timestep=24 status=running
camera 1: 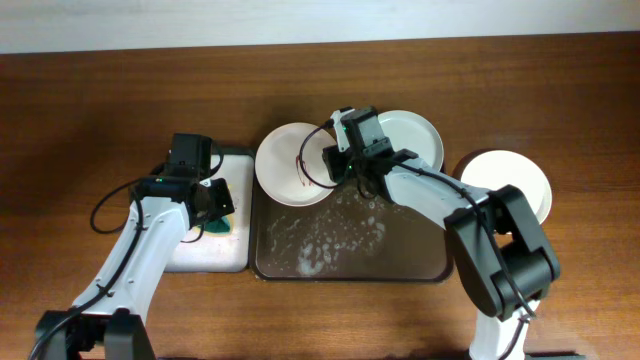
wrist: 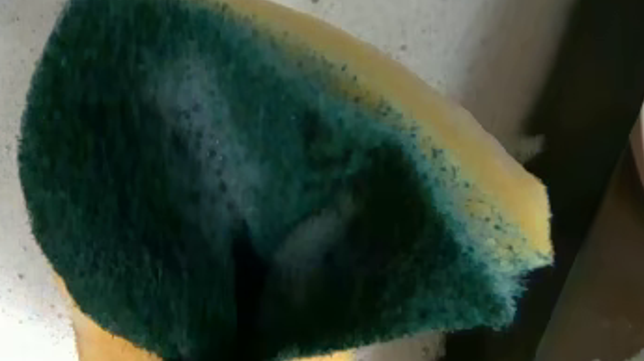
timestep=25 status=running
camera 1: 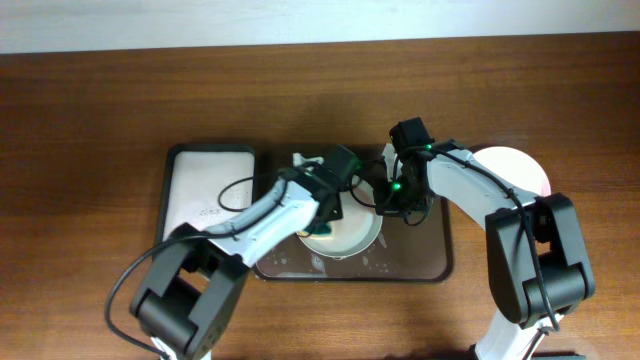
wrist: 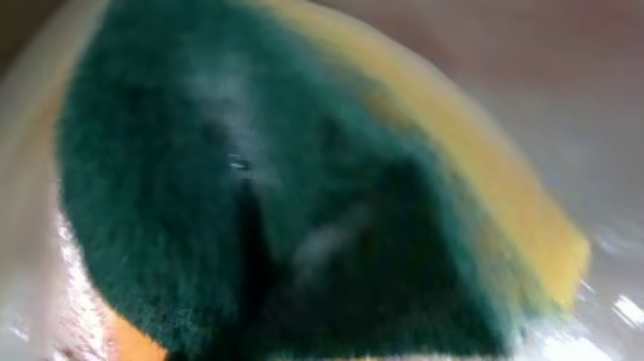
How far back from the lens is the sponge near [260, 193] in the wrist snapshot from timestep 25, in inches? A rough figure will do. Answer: about 4 in
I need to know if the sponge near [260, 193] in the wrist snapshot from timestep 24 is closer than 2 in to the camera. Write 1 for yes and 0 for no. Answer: 0
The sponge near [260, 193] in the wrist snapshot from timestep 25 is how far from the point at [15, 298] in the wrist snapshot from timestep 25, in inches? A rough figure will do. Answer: about 2 in
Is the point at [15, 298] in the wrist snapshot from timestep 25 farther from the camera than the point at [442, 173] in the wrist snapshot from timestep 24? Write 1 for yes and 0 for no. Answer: 1
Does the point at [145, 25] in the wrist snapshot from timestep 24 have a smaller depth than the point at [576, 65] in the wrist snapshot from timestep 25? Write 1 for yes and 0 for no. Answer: 1
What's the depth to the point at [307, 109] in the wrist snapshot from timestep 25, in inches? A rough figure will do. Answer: about 4 in
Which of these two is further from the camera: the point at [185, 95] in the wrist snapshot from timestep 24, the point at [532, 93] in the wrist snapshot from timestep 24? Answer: the point at [532, 93] in the wrist snapshot from timestep 24
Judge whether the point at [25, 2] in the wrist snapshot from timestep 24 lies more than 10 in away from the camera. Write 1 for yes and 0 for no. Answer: 0
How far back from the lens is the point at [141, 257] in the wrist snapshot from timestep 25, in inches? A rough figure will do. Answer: about 4 in
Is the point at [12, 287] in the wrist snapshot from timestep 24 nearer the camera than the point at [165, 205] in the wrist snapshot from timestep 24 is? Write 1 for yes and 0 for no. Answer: 0
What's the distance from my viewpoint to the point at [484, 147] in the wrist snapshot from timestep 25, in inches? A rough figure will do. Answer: about 5 in
